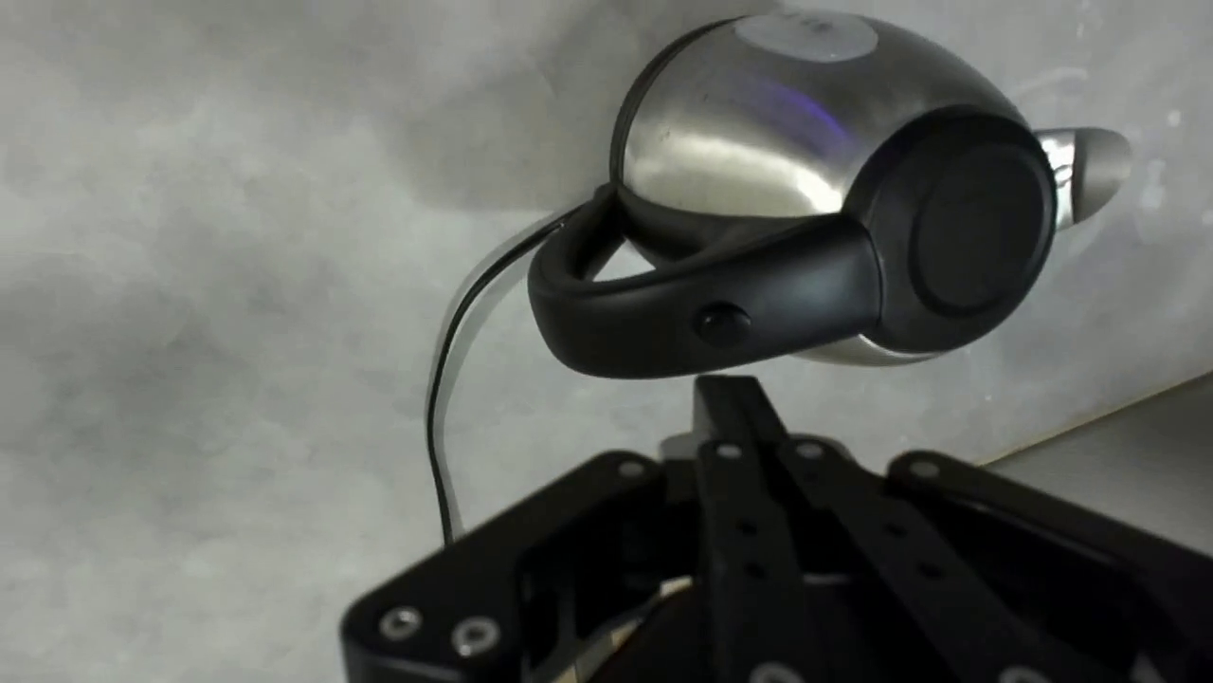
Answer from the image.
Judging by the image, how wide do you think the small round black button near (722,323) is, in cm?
1.5 centimetres
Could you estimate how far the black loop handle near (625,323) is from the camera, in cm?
Approximately 22.3 centimetres.
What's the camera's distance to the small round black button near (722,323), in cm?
The camera is 22.0 centimetres from the small round black button near (722,323).
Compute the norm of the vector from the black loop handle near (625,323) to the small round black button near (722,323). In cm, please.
They're about 3.1 centimetres apart.
